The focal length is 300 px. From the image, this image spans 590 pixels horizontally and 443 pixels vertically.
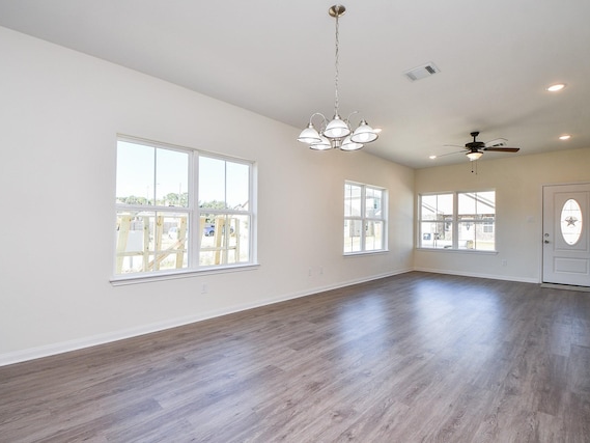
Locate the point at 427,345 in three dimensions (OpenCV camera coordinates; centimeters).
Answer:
(139, 130, 315)

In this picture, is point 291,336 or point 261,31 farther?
point 291,336

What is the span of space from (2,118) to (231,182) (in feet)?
8.07

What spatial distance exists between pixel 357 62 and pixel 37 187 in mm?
3345

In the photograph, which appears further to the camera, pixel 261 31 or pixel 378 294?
pixel 378 294

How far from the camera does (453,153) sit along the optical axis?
6.35m

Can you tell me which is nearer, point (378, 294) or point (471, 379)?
point (471, 379)

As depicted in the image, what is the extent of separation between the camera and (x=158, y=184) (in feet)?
11.9

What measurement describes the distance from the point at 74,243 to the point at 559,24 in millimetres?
4794

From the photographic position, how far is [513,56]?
117 inches

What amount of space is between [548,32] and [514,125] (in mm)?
2680

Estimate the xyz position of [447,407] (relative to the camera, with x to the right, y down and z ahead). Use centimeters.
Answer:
(106, 129, 209)

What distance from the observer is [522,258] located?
6.93 m

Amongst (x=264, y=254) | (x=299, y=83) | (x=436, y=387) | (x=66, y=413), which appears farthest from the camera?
(x=264, y=254)

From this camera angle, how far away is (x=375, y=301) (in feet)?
16.3

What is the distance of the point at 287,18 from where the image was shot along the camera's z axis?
2.48 meters

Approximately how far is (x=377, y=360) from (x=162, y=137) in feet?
11.1

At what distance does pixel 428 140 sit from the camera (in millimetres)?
5812

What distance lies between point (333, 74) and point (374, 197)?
14.3 feet

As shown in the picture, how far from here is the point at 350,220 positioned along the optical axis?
6534mm

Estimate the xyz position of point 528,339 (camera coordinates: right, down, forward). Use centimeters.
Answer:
(259, 131, 335)

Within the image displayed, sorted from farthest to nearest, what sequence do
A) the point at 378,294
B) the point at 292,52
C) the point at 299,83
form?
the point at 378,294 > the point at 299,83 > the point at 292,52

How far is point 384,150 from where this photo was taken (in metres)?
6.62
